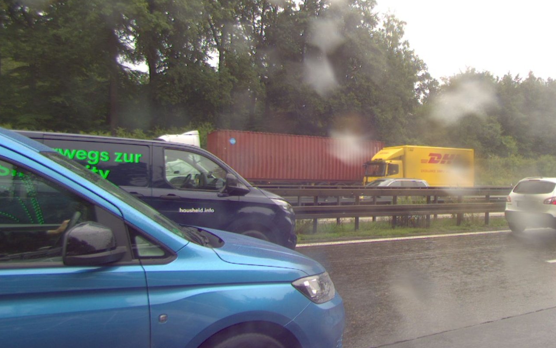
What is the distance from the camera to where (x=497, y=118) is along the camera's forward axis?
70.8 meters

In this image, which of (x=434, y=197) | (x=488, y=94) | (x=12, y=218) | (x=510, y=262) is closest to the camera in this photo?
(x=12, y=218)

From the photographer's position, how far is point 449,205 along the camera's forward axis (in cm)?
1289

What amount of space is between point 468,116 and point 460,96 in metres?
7.21

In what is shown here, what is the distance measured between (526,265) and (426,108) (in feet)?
190

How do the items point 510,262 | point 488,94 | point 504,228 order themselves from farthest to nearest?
point 488,94 > point 504,228 > point 510,262

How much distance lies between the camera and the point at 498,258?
36.5ft

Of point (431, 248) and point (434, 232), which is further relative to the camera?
point (431, 248)

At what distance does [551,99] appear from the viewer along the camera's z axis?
73.3m

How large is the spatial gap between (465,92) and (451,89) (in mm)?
2673

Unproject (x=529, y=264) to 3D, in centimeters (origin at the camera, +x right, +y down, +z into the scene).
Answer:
(658, 227, 1046)

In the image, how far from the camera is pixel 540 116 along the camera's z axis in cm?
7234

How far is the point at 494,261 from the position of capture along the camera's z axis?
11.5 meters

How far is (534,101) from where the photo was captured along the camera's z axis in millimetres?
73190

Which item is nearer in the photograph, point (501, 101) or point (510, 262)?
point (510, 262)

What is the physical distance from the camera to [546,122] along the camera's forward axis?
235 ft

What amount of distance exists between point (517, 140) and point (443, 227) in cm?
6995

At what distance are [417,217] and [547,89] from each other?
7542 cm

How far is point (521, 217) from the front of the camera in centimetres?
1070

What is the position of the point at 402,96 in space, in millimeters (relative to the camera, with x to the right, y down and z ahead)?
(20020, -12047, 67035)

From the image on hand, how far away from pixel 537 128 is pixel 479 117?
17848 millimetres

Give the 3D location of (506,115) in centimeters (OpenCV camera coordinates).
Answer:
(3978, -979, 7008)

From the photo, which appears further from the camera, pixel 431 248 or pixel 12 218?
pixel 431 248
